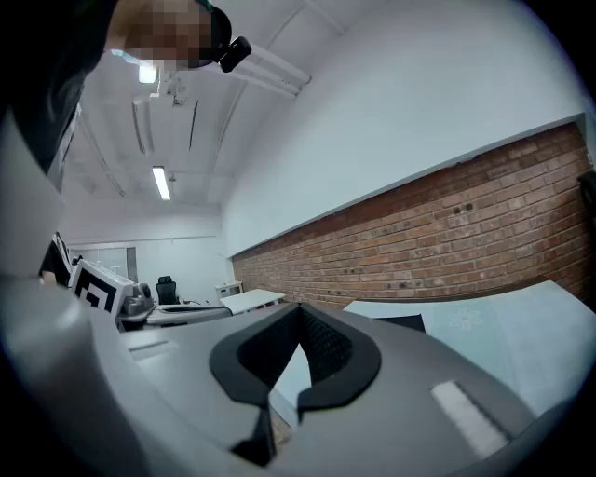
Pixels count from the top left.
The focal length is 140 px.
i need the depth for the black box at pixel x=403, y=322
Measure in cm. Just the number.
40.1

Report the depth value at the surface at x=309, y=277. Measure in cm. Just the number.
133.0

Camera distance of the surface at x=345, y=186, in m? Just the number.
0.839

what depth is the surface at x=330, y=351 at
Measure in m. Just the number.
0.069

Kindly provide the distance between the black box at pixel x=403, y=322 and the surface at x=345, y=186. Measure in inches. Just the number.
30.6

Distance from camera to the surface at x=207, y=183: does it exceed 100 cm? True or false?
True

